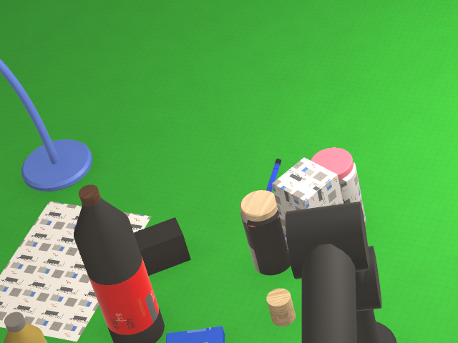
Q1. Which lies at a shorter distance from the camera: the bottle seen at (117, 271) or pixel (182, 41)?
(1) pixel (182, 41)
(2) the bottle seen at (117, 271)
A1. (2) the bottle seen at (117, 271)

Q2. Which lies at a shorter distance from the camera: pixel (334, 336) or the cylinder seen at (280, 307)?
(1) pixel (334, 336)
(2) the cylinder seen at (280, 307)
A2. (1) pixel (334, 336)

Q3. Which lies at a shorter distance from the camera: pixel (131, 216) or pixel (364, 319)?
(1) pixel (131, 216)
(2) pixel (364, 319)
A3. (2) pixel (364, 319)

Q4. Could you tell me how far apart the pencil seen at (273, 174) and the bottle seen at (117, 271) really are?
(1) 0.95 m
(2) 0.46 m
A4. (2) 0.46 m

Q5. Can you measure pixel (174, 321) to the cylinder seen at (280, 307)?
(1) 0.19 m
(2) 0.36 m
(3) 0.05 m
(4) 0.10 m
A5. (1) 0.19 m

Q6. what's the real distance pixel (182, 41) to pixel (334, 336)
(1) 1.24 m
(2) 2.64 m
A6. (1) 1.24 m

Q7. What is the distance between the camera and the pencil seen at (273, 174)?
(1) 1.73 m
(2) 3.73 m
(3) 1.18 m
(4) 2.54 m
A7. (4) 2.54 m

